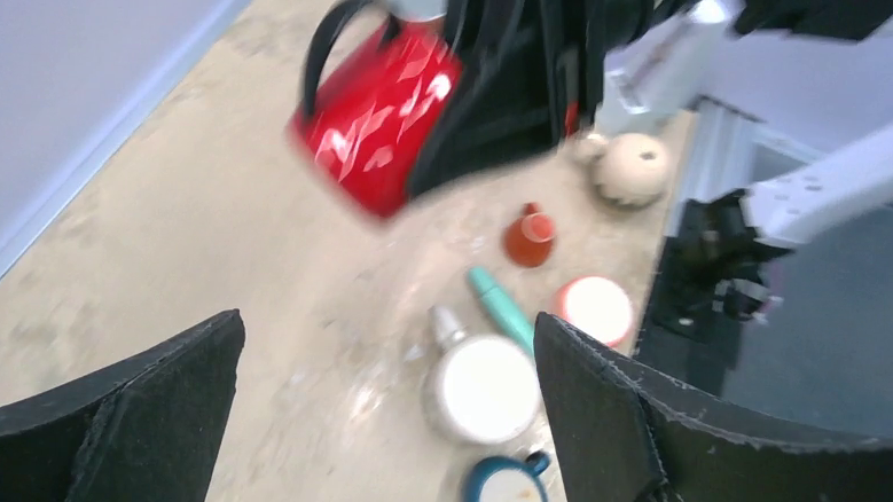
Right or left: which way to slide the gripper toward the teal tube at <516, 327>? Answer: Right
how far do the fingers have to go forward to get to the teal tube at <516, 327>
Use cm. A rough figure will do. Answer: 22 centimetres
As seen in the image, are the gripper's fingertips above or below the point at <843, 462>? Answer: Above
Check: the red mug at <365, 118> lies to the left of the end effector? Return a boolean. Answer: True
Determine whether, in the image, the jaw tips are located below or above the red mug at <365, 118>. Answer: Below
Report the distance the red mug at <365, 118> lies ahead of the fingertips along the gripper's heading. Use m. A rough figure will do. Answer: 0.13 metres
